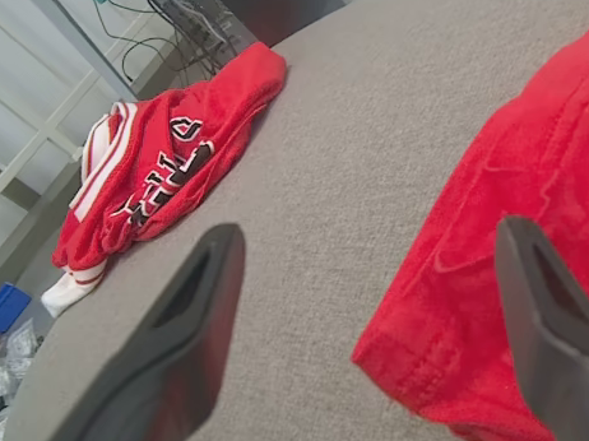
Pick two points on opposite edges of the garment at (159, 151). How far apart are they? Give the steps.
Actual span ≈ 25.8 cm
Endpoints: (60, 232), (279, 56)
Span in pixels = √((279 − 60)² + (232 − 56)²) = 281 px
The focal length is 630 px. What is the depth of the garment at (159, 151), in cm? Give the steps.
Depth = focal length × actual span ÷ span in pixels = 630 × 25.8 ÷ 281 = 57.8 cm
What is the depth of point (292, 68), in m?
0.543
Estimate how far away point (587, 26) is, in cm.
28.4
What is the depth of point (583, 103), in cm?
17.2
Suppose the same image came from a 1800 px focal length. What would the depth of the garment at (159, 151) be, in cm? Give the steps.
Depth = focal length × actual span ÷ span in pixels = 1800 × 25.8 ÷ 281 = 165.3 cm
